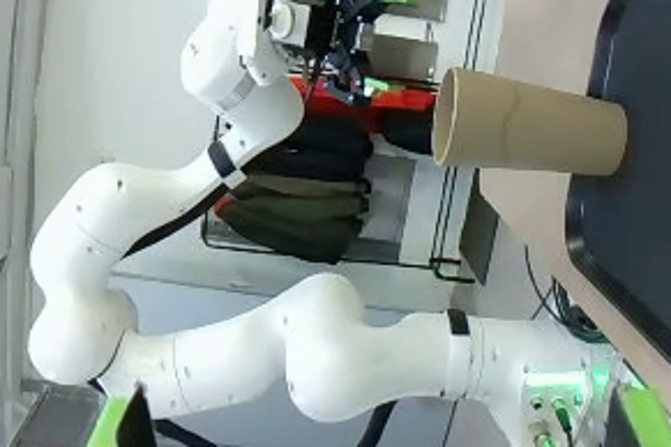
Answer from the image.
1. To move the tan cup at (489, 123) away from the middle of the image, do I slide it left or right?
right
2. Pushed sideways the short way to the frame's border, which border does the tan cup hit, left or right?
right
